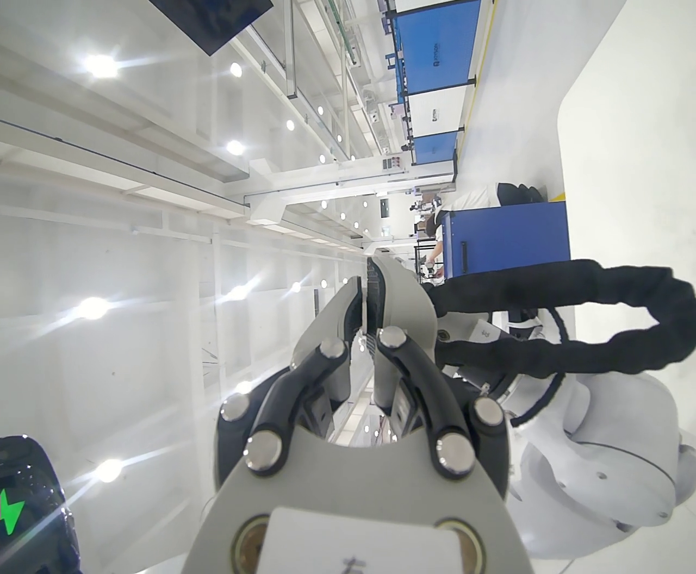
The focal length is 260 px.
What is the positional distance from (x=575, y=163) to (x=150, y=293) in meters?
5.56

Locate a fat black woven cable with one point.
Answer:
[544, 288]

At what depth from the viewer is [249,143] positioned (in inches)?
218.80

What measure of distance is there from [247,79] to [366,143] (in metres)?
3.76

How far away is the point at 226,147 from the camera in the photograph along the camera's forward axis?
17.135ft

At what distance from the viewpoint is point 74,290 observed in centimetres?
357.1

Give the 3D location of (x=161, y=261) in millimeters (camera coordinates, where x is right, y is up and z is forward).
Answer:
(-3449, 307, 4593)

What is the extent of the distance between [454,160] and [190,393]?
6655 millimetres

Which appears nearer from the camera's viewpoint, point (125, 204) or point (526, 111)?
point (526, 111)

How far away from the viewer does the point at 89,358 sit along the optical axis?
3.61 m

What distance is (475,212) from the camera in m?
1.10

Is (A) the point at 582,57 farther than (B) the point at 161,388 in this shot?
No

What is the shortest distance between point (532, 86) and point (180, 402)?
638.1cm

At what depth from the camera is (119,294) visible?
4032 millimetres

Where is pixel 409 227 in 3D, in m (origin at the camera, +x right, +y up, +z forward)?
(1.557, 1.375, 7.163)

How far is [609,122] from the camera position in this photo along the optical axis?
40.9 cm

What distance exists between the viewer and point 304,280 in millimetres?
7243

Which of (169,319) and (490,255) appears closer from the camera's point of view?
(490,255)
